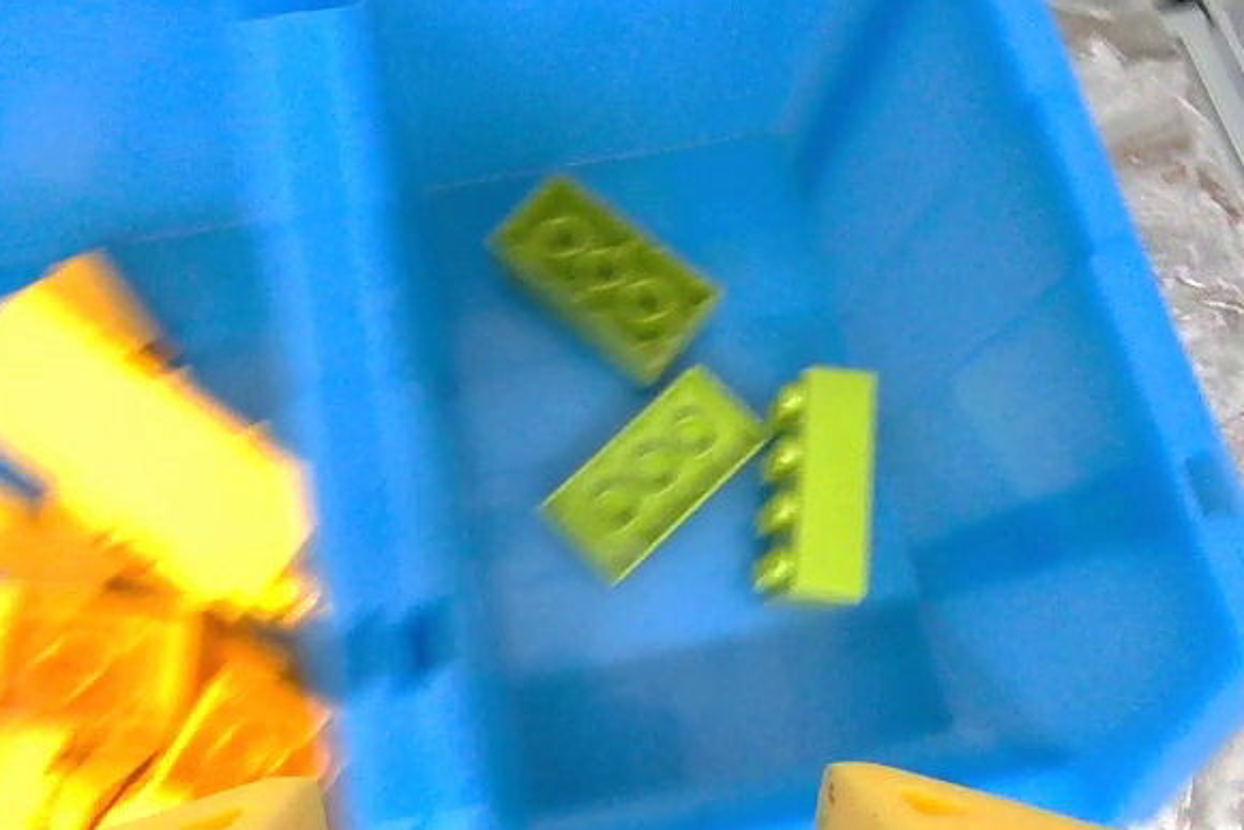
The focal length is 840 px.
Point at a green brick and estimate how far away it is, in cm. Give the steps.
Location: (623, 288)
Edges: (521, 205), (688, 344)
Size in pixels = sqrt((688 - 521)^2 + (344 - 205)^2) = 217 px
Actual size ≈ 6.7 cm
Distance from the camera = focal length * actual size / size in pixels = 840 * 6.7 / 217 = 25.9 cm
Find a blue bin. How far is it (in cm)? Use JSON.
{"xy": [580, 758], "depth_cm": 24.1}
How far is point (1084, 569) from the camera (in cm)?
17.6
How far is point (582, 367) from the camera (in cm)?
26.7
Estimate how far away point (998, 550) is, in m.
0.21
